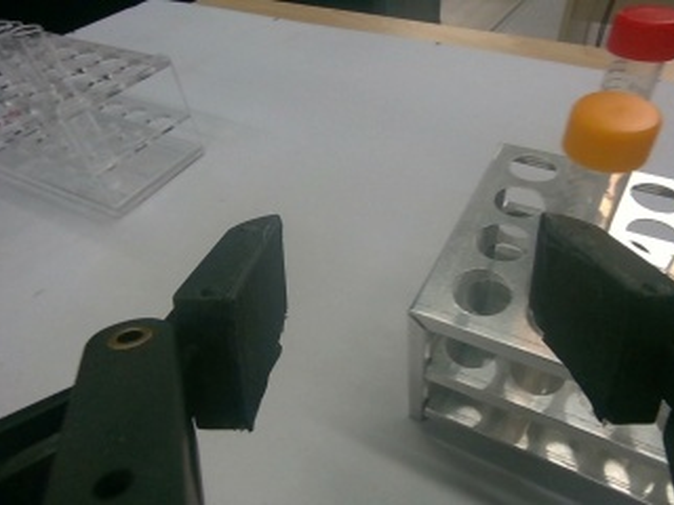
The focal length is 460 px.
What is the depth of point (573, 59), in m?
0.456
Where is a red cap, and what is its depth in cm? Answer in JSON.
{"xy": [647, 32], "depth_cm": 13.2}
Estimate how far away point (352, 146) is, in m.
0.335
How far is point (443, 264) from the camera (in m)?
0.152
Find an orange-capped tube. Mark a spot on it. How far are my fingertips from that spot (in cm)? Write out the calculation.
Where the fingertips would meet: pixel (412, 279), depth ≈ 11.2 cm
Orange-capped tube: pixel (613, 125), depth ≈ 10.5 cm
Ahead = object depth - fingertip depth = 10.5 - 11.2 = -0.7 cm
Right of the fingertips ≈ 4.6 cm
Down from the fingertips ≈ -3.6 cm
Distance = √(ahead² + right² + down²) = √((-0.7)² + 4.6² + (-3.6)²) = 5.9 cm
